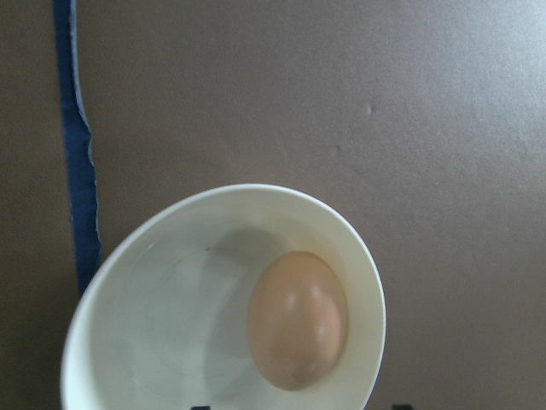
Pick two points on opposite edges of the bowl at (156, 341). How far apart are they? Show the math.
Actual size: about 11.1 cm
Opposite edges: (83, 296), (383, 296)
Apparent size = 383 - 83 = 300 px
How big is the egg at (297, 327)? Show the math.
Actual size: about 5.6 cm
Opposite edges: (297, 252), (297, 389)
Apparent size = 389 - 252 = 137 px
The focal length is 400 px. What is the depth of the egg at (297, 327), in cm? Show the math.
Distance = focal length * actual size / apparent size = 400 * 5.6 / 137 = 16.4 cm
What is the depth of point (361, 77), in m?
0.206
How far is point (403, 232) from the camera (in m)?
0.226
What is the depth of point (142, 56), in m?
0.160
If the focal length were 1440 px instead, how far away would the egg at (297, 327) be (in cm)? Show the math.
Distance = focal length * actual size / apparent size = 1440 * 5.6 / 137 = 58.9 cm
